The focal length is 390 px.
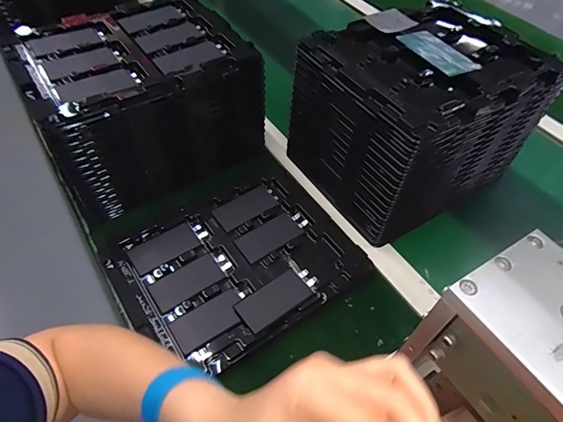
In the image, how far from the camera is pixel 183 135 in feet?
1.74

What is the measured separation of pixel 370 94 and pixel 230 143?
0.22 metres

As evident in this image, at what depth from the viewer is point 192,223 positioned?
517mm

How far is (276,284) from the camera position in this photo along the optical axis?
455 millimetres

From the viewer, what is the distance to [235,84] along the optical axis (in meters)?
0.52

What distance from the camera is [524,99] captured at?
468 mm

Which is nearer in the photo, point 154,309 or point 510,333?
point 510,333

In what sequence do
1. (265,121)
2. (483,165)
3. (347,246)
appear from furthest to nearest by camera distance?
1. (265,121)
2. (483,165)
3. (347,246)

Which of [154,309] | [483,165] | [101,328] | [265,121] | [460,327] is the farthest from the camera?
[265,121]

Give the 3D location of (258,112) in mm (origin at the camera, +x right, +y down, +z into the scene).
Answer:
(-34, -139, 567)

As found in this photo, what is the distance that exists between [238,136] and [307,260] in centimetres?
21.2

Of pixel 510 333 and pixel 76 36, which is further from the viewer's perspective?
pixel 76 36

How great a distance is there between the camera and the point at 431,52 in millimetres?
501

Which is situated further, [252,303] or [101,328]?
[252,303]

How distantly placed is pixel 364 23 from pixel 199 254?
37.3cm

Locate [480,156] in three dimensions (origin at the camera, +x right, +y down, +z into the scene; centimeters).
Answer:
(25.7, -7.0, 51.3)

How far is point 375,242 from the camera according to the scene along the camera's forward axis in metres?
0.52

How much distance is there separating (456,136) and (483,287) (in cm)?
25.6

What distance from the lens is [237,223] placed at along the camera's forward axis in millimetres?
520

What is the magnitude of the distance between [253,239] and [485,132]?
12.06 inches

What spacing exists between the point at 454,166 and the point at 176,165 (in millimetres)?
367

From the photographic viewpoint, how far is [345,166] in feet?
1.67

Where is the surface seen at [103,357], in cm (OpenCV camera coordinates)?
(-14.4, 11.9, 31.4)
